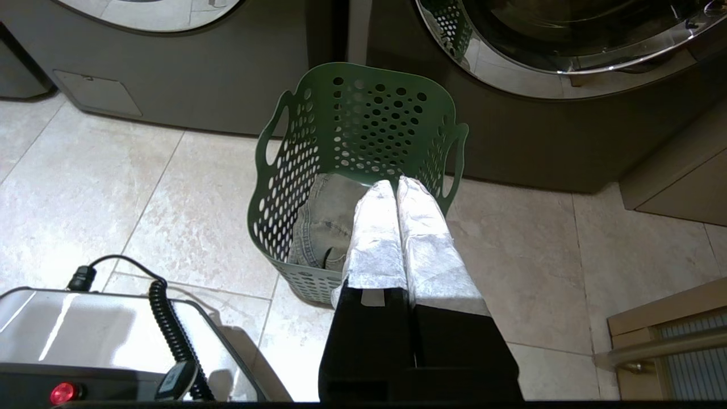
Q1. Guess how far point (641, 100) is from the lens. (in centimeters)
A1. around 63.6 centimeters

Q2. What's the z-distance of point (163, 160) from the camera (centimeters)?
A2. around 87.7 centimeters

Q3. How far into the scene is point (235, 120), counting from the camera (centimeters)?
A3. around 87.0 centimeters

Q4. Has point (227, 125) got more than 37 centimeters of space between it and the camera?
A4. yes

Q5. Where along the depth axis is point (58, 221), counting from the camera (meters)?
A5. around 0.778 meters

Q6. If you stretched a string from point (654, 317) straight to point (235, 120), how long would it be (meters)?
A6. around 0.948 meters

